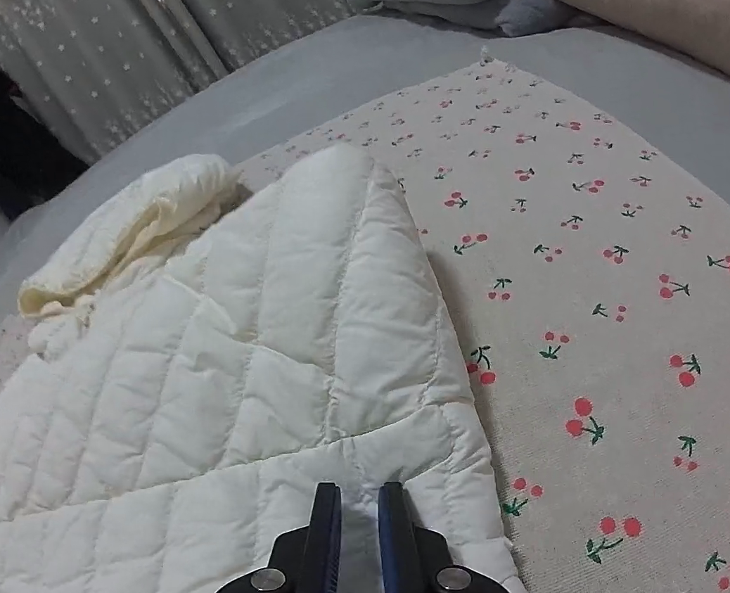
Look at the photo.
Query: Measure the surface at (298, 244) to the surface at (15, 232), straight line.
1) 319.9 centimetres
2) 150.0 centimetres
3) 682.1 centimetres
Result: 2) 150.0 centimetres
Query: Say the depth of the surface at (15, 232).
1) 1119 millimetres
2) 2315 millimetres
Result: 1) 1119 millimetres
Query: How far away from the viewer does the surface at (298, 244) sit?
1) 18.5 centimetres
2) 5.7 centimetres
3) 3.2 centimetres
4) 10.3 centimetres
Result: 1) 18.5 centimetres
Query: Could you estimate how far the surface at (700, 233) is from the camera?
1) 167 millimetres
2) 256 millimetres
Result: 1) 167 millimetres
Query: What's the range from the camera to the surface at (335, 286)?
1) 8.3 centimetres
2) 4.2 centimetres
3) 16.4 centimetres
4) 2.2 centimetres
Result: 3) 16.4 centimetres
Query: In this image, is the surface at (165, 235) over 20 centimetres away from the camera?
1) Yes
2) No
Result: 1) Yes
